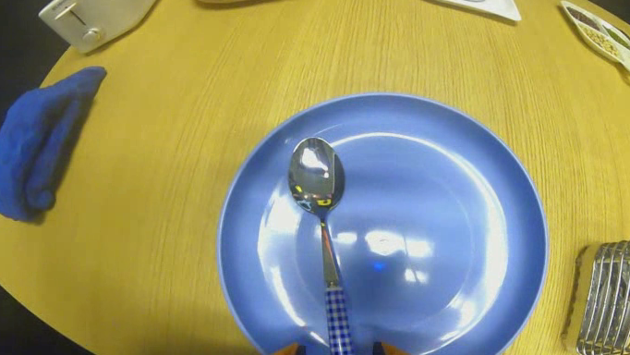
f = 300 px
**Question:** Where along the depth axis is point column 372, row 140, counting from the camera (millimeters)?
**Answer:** Point column 372, row 140 sits about 201 millimetres away.

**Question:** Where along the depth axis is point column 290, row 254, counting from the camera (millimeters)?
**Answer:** Depth: 181 millimetres.

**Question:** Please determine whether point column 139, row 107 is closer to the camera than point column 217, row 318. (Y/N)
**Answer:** N

